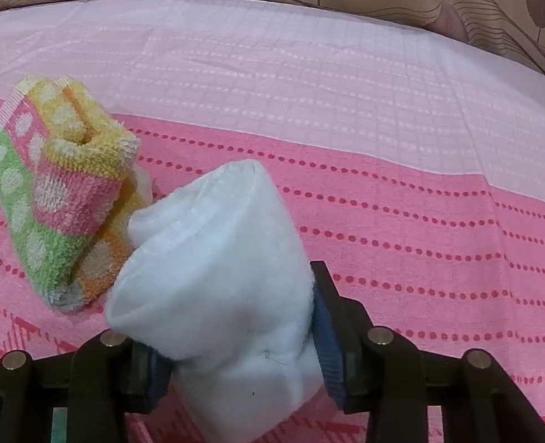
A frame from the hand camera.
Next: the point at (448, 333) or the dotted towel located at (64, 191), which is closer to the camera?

dotted towel located at (64, 191)

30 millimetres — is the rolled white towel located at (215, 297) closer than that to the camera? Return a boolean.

false

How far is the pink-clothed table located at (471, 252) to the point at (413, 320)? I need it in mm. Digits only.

50

